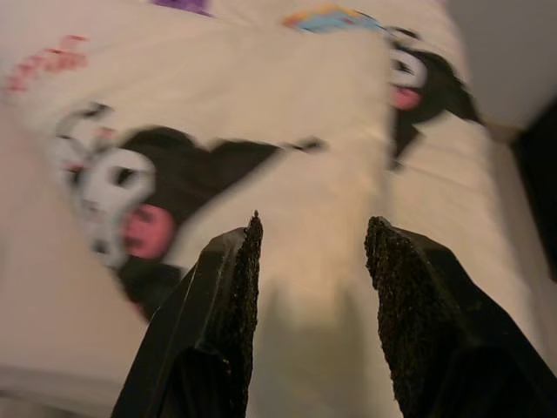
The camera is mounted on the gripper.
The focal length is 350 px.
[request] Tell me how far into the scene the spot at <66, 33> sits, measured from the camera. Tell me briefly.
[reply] The spot at <66, 33> is at a depth of 35.1cm.
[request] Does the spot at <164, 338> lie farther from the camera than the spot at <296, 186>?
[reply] No
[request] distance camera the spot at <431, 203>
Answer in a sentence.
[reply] The camera's distance to the spot at <431, 203> comes out to 34.3cm.
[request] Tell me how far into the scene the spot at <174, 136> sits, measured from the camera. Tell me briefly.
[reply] The spot at <174, 136> lies at roughly 28.2cm from the camera.
